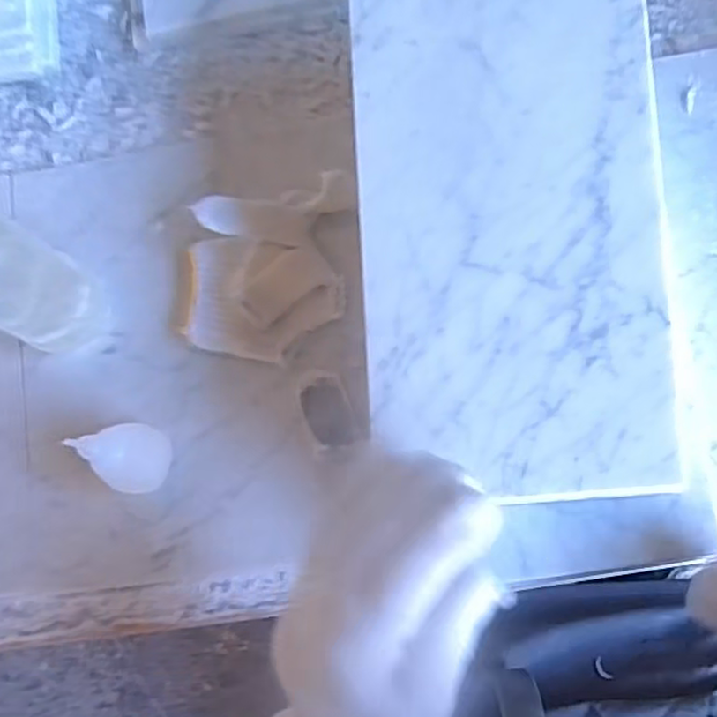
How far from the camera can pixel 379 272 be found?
0.375 metres

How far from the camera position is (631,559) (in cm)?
34.1

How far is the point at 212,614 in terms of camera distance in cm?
46.6

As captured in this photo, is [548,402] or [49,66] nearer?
[548,402]

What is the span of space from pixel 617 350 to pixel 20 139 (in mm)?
484

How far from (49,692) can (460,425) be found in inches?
51.26

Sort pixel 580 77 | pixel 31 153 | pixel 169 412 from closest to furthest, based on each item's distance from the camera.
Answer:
1. pixel 580 77
2. pixel 169 412
3. pixel 31 153

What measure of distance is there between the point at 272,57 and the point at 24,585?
16.48 inches

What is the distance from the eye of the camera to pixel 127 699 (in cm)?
126.0

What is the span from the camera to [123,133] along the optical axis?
0.577 metres

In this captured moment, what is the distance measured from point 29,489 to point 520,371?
1.184 feet

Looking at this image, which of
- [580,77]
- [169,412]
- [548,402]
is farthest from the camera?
[169,412]

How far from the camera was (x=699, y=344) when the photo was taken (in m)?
0.424

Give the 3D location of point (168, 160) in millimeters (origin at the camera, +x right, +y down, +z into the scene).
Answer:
(-131, -133, 560)

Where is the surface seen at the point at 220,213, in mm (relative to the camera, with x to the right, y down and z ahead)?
(-84, -86, 488)

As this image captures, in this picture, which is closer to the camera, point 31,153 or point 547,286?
point 547,286

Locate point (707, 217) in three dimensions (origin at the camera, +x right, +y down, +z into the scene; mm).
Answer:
(225, -87, 450)

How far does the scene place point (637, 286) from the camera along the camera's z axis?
0.339m

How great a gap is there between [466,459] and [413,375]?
0.051 m

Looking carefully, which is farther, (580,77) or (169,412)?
(169,412)

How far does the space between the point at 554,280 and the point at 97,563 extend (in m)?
0.365

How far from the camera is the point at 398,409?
1.151 feet

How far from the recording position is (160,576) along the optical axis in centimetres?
46.8
